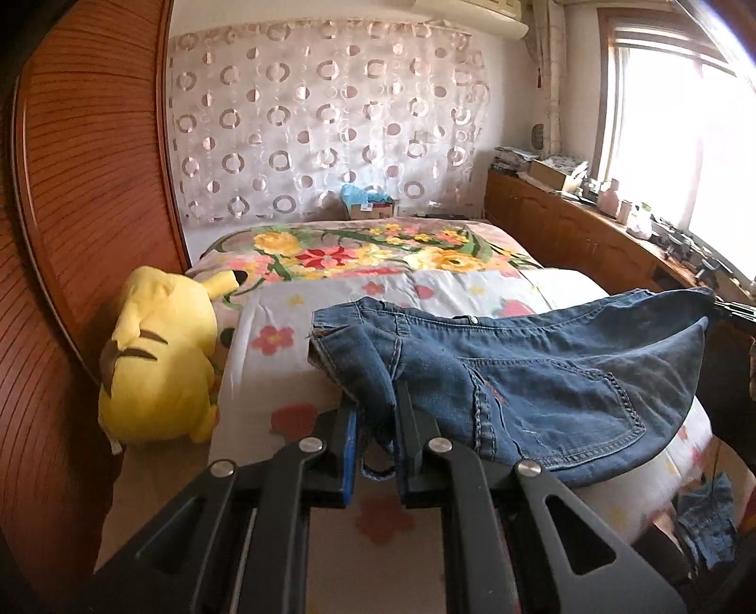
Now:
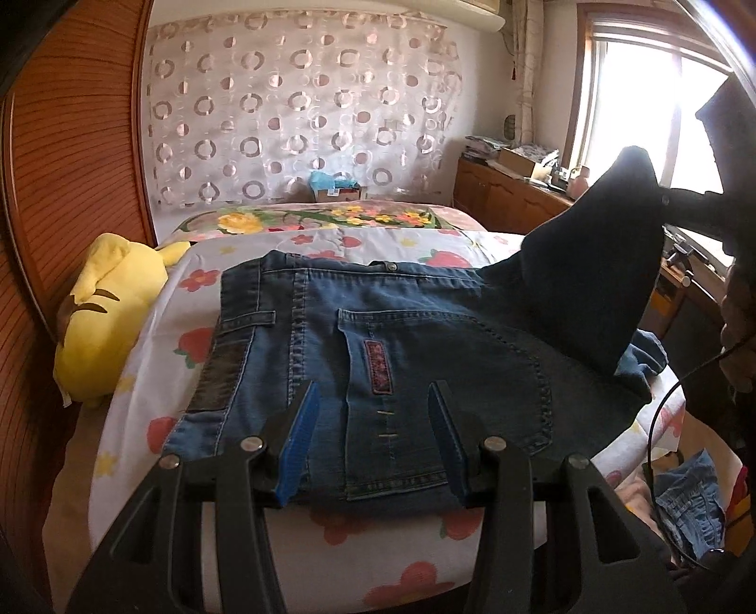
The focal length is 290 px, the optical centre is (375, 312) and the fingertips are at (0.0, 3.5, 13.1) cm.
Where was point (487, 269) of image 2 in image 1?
[549, 315]
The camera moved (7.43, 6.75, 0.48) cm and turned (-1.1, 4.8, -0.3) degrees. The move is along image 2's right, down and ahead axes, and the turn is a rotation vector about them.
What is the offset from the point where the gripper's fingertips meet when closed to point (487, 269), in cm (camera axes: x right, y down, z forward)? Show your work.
Same point in image 1: (549, 315)
Lens distortion: too large to triangulate
Estimated depth ≈ 33.3 cm
Right of the camera ≈ 13.7 cm
Down from the camera ≈ -5.3 cm
From the fingertips = (right, down, depth) - fingertips = (13.7, -5.3, 33.3) - (0.0, 3.5, 13.1) = (13.7, -8.8, 20.2) cm
Between the fingers? no
